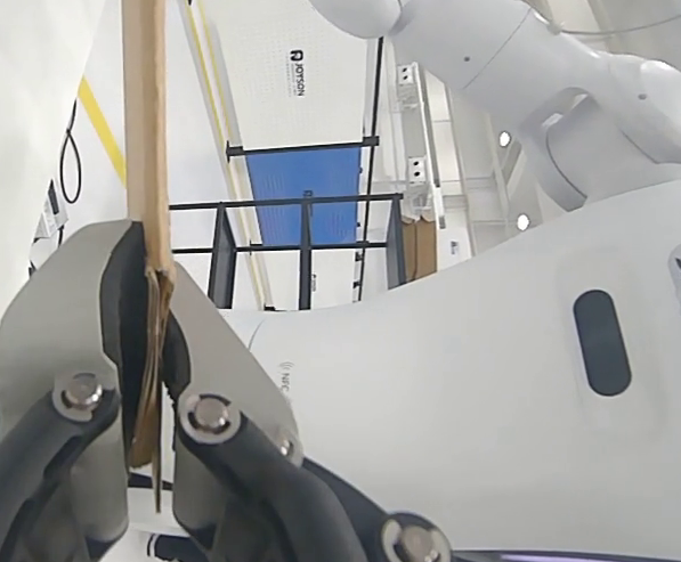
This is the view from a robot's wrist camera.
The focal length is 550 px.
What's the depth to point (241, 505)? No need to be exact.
Approximately 0.08 m.

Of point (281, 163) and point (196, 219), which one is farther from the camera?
Point (281, 163).

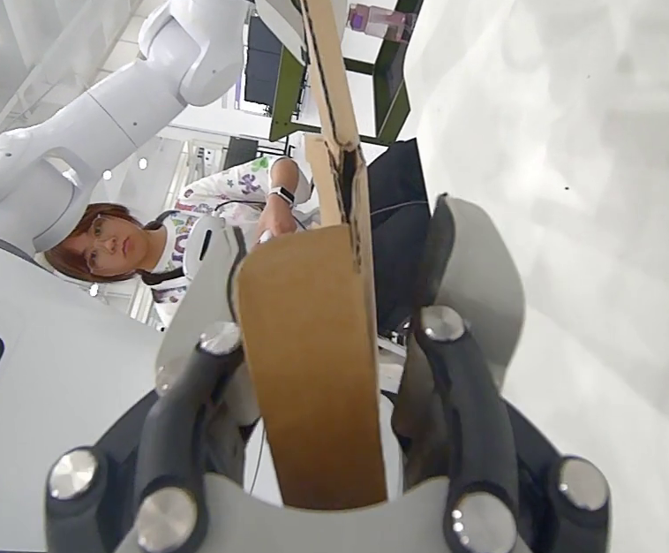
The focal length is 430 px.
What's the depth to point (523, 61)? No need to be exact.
Approximately 0.30 m.

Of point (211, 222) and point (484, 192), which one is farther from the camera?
Point (211, 222).

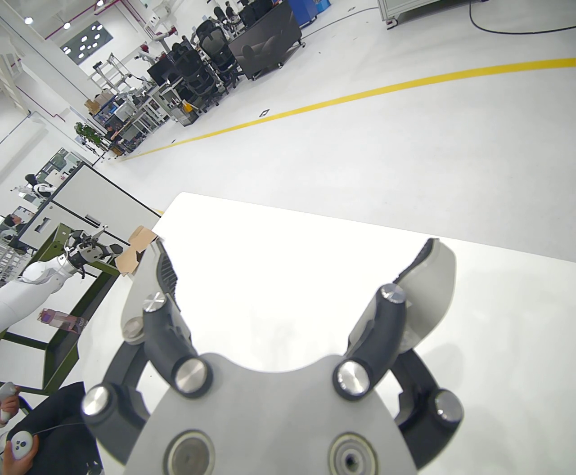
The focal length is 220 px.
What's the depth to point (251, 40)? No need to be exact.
Approximately 2.61 m.

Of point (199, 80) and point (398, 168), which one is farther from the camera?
Point (199, 80).

